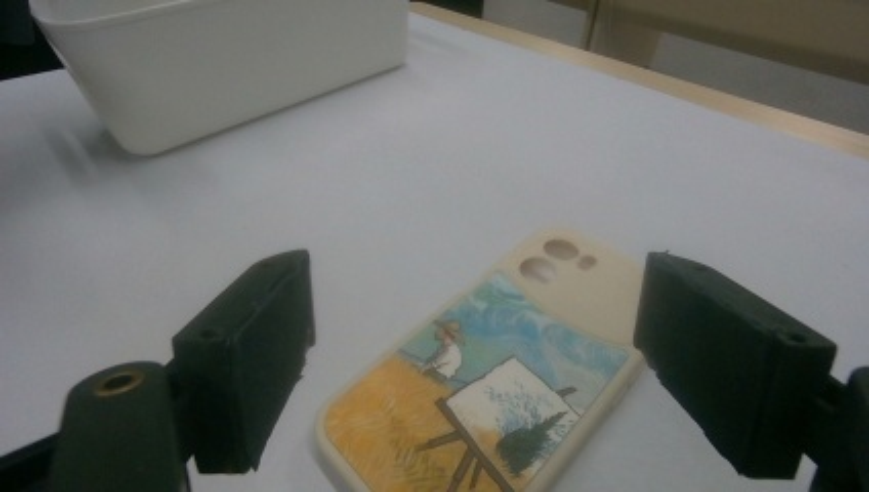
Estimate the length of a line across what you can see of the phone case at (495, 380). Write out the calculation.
Physical size ≈ 8.0 cm
Edges: (439, 312), (564, 464)
Apparent size = √((564 - 439)² + (464 - 312)²) = 197 px
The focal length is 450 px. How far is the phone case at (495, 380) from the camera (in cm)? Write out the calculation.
Depth = focal length × physical size / apparent size = 450 × 8.0 / 197 = 18.3 cm
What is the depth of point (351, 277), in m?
0.239
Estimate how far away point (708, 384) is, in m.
0.078
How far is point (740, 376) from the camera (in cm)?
7.1
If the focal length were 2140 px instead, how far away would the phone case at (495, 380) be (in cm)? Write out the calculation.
Depth = focal length × physical size / apparent size = 2140 × 8.0 / 197 = 86.9 cm
